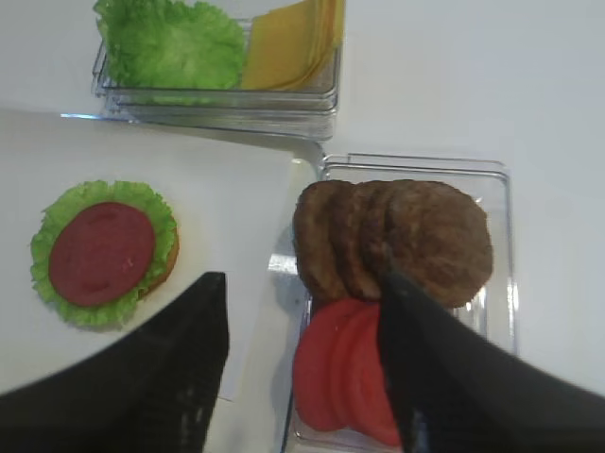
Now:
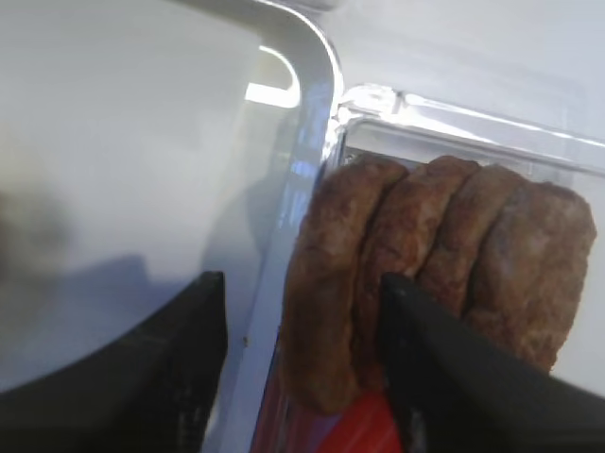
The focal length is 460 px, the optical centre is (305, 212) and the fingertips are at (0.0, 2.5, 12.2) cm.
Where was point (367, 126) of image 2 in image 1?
[335, 169]
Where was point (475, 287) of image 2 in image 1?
[385, 220]
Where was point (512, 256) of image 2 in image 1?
[398, 202]
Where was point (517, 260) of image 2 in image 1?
[401, 203]
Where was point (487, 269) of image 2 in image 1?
[389, 210]
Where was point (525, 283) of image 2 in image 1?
[407, 213]
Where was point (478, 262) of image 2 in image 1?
[387, 210]
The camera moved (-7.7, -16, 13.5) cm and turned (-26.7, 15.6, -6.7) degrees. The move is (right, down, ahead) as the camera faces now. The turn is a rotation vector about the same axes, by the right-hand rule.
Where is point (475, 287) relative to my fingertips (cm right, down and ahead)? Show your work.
Match in image 1: (385, 220)
Lens distortion: small
Without the rotation = (385, 220) rotated by (26.7, -15.6, 6.7) degrees = (271, -6)
Shift in y = -6 - 287 = -293 px
Pixels from centre = -6 - 212 = -218 px
Depth = (focal length * move down - pixels from centre * move ahead) / shift = (460 * (-16) - (-218) * 13.5) / (-293) = (-7360 - (-2943)) / (-293) = -4417 / (-293) = 15.1 cm
Right of the camera = (x - centre x) * depth / focal length = (475 - 305) * 15.1 / 460 = 5.6 cm
Down from the camera = (y - centre y) * depth / focal length = (287 - 212) * 15.1 / 460 = 2.5 cm
From the fingertips = (right, down, depth) - fingertips = (5.6, 2.5, 15.1) - (0.0, 2.5, 12.2) = (5.6, 0.0, 2.9) cm
Between the fingers? no
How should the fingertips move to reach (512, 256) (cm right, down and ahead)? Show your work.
Match in image 1: (398, 202)
Lens distortion: small
Without the rotation = (398, 202) rotated by (26.7, -15.6, 6.7) degrees = (287, -25)
Shift in y = -25 - 256 = -281 px
Pixels from centre = -25 - 212 = -237 px
Depth = (focal length * move down - pixels from centre * move ahead) / shift = (460 * (-16) - (-237) * 13.5) / (-281) = (-7360 - (-3199.5)) / (-281) = -4160.5 / (-281) = 14.8 cm
Right of the camera = (x - centre x) * depth / focal length = (512 - 305) * 14.8 / 460 = 6.7 cm
Down from the camera = (y - centre y) * depth / focal length = (256 - 212) * 14.8 / 460 = 1.4 cm
From the fingertips = (right, down, depth) - fingertips = (6.7, 1.4, 14.8) - (0.0, 2.5, 12.2) = (6.7, -1.1, 2.6) cm
Between the fingers? no
